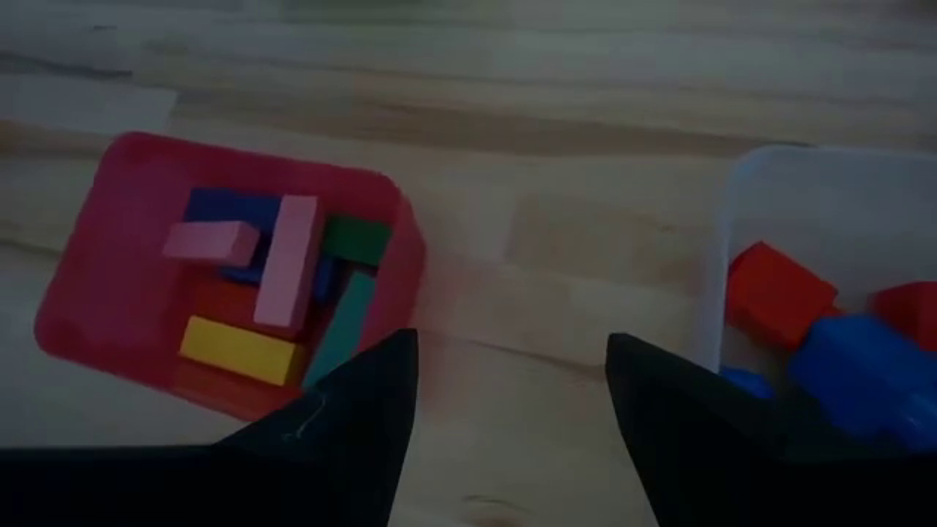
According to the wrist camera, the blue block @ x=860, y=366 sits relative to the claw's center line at 4.6 centimeters down.
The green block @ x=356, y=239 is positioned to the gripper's left.
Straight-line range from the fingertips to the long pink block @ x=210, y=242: 24.1 centimeters.
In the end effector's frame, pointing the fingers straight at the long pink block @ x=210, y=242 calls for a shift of 16.7 centimeters left and 2.9 centimeters down.
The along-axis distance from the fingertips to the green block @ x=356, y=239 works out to 16.6 centimeters.
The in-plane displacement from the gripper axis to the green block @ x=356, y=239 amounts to 7.8 centimeters left and 2.6 centimeters down.
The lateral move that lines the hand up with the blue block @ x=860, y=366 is 14.1 centimeters right.
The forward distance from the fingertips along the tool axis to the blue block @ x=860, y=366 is 6.3 centimeters.
